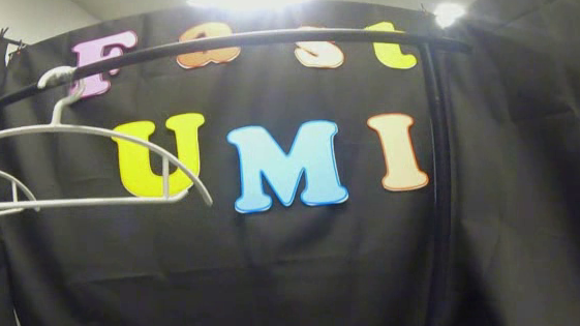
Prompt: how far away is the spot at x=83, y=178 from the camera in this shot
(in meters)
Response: 0.989 meters

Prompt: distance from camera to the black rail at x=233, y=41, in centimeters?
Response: 33.9 centimeters

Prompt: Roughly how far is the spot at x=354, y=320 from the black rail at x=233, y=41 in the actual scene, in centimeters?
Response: 96.0 centimeters

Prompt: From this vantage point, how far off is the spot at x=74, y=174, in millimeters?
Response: 989 millimeters

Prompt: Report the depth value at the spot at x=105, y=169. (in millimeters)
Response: 1008 millimeters

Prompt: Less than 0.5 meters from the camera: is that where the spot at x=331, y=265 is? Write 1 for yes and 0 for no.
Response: 0

